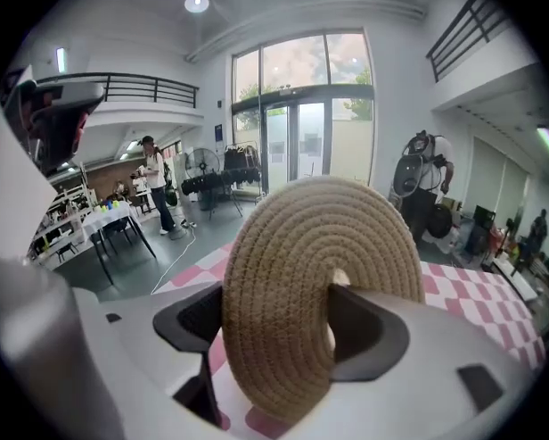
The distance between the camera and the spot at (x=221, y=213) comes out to 2.9 m.
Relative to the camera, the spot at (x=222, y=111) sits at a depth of 3.0 m.
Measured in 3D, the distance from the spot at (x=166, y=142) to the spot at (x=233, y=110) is 4.0 m.
